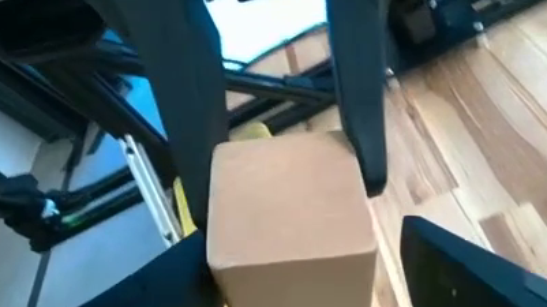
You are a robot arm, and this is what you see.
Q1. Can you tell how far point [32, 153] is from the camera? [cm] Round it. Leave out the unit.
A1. 324

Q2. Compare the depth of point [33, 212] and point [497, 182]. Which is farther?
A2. point [33, 212]

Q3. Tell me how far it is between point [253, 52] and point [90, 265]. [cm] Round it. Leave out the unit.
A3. 168

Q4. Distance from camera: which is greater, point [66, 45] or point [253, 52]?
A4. point [253, 52]

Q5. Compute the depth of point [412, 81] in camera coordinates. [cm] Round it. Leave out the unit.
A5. 52

